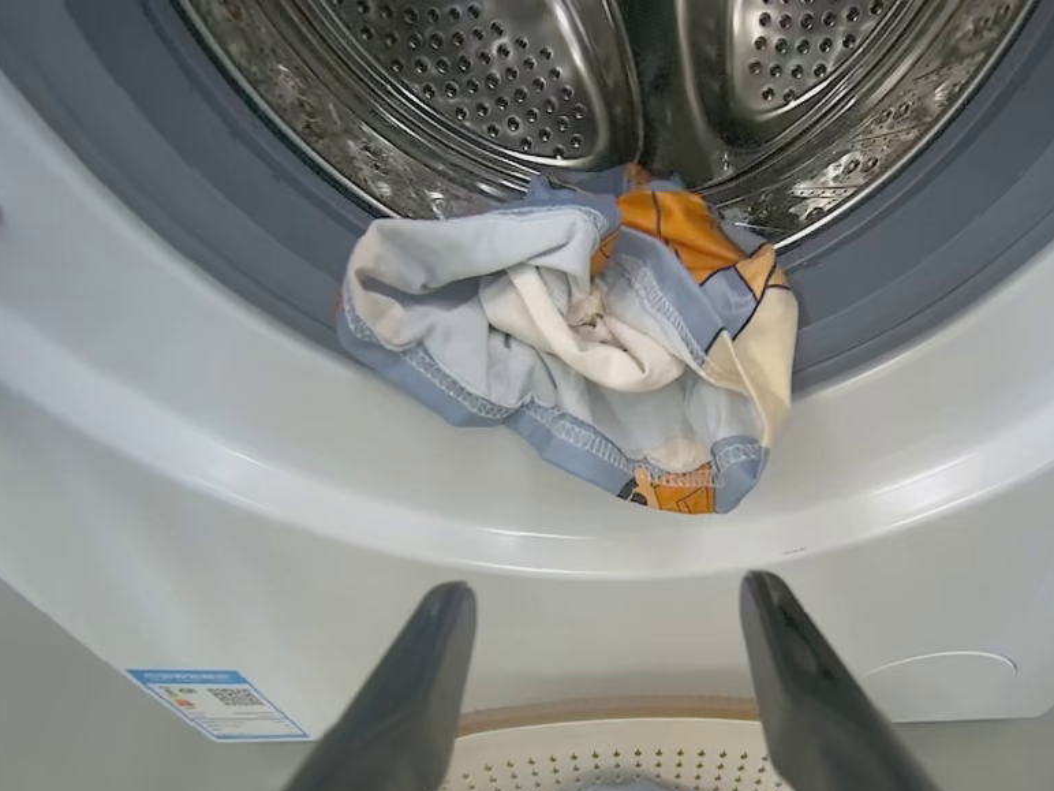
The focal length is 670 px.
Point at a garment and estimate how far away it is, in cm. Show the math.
Position in the image: (571, 316)
Opposite edges: (376, 221), (789, 404)
Size in pixels = sqrt((789 - 376)^2 + (404 - 221)^2) = 452 px
Physical size: about 13.7 cm
Depth = focal length * physical size / size in pixels = 670 * 13.7 / 452 = 20.3 cm
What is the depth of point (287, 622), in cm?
32.5
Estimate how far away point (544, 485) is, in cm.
28.0
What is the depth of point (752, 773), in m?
0.391
